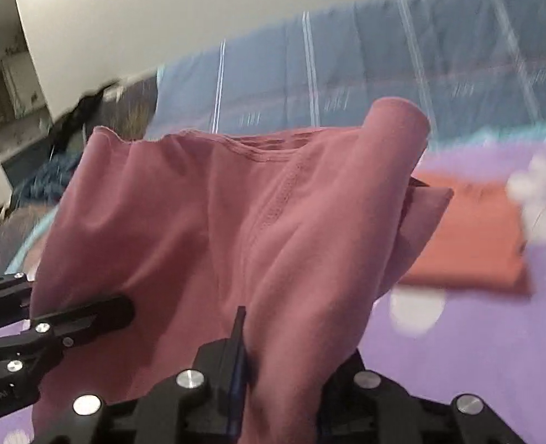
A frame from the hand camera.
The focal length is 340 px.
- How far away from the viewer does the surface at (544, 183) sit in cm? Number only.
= 42.6
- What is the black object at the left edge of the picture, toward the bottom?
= It is part of a robotic gripper, with black fingers and metal screws.
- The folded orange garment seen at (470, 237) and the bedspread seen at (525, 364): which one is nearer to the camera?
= bedspread
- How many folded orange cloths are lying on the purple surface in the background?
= There is one folded orange cloth lying there.
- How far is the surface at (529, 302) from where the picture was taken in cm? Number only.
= 24.6
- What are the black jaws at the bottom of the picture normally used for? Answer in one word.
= Gripping
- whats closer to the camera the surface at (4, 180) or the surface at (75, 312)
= surface at (75, 312)
